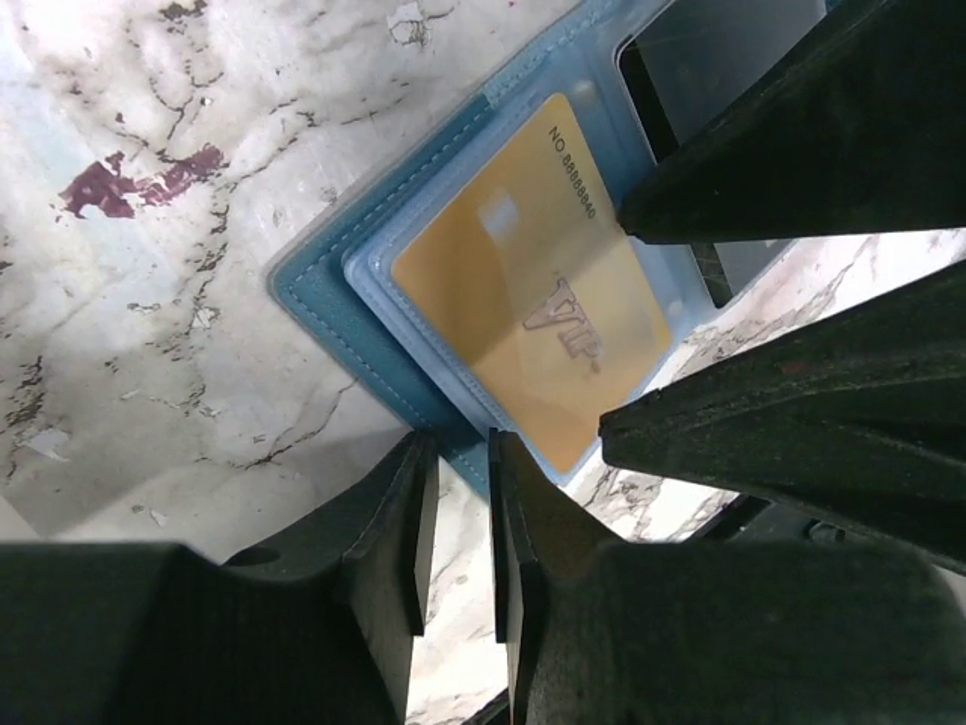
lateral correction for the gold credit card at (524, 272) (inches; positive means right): 0.6
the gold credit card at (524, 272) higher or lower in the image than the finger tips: higher
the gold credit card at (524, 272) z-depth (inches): 5.3
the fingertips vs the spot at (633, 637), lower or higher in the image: higher
